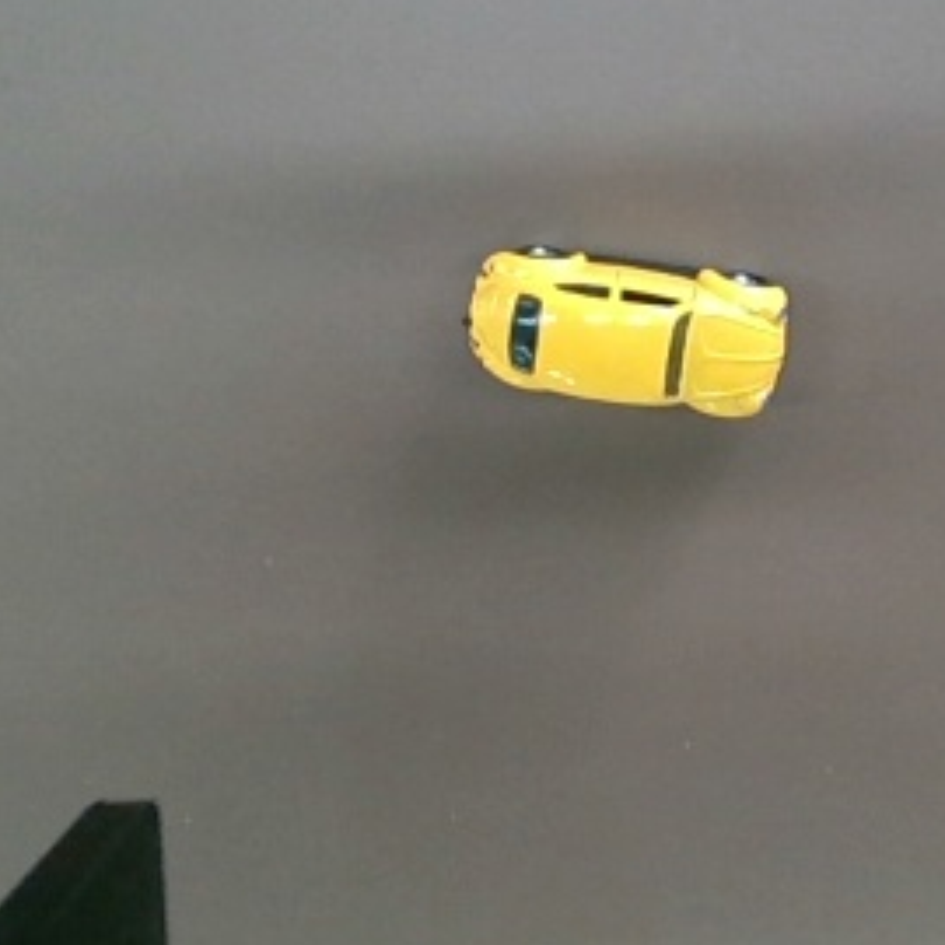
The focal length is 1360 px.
Operator: I'd like the distance from the camera to the yellow beetle car seen at column 596, row 327.
Robot: About 0.433 m from the camera.
Operator: Determine the length of the yellow beetle car seen at column 596, row 327.
Robot: I'd say 0.104 m.
Operator: How broad is the yellow beetle car seen at column 596, row 327?
Robot: I'd estimate 0.047 m.
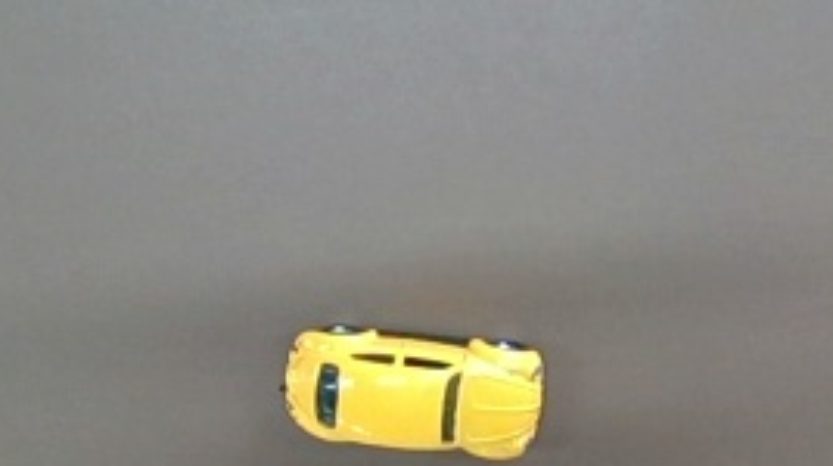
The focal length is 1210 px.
Operator: I'd like the distance from the camera to the yellow beetle car seen at column 383, row 389.
Robot: About 0.477 m from the camera.
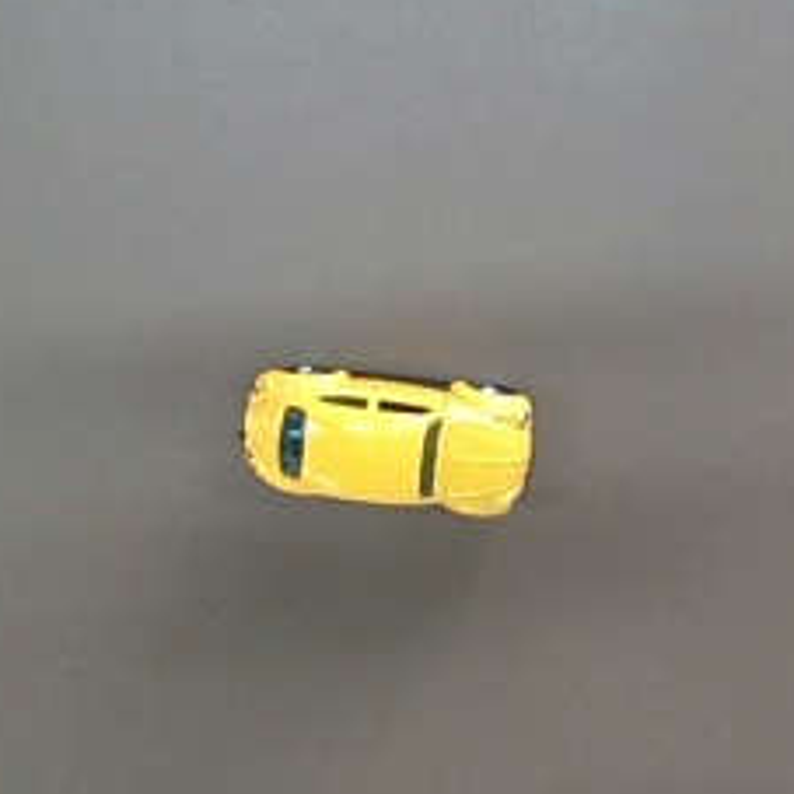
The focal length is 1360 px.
Operator: I'd like the distance from the camera to the yellow beetle car seen at column 365, row 438.
Robot: About 0.480 m from the camera.
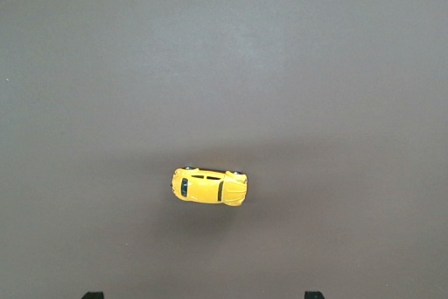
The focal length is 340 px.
Operator: I'd like the distance from the camera to the yellow beetle car seen at column 193, row 184.
Robot: About 0.461 m from the camera.
